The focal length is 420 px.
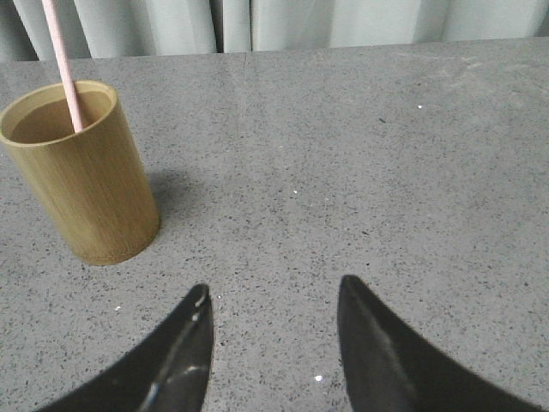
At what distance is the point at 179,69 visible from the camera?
1.955 feet

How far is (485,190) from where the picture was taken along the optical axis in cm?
39.8

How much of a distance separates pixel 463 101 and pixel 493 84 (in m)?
0.058

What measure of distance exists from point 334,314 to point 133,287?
0.160 metres

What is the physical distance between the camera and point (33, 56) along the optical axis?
66.8 centimetres

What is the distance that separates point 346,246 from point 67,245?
233 mm

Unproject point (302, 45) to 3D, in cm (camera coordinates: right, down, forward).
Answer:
(4.6, -22.7, 64.1)

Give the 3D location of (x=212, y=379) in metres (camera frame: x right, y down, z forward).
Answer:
(-0.040, 0.123, 0.285)

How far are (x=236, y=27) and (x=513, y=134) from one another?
38.4 cm

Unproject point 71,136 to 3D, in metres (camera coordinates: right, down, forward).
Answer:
(-0.127, -0.038, 0.270)

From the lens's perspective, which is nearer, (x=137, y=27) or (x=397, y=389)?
(x=397, y=389)

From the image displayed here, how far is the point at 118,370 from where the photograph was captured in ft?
0.240

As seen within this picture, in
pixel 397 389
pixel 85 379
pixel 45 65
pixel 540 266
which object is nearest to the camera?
pixel 397 389

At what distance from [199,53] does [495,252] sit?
479mm

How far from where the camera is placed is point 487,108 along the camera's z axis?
0.492 m

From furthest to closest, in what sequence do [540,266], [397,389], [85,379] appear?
1. [540,266]
2. [85,379]
3. [397,389]

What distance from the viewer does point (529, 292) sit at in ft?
1.046

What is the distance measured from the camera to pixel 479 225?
36.8cm

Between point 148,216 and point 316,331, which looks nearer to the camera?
point 316,331

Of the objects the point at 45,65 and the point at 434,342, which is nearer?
the point at 434,342

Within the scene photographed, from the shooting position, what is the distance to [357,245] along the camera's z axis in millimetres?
360

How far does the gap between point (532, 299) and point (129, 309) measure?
0.301 metres

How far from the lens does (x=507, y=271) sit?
333 millimetres
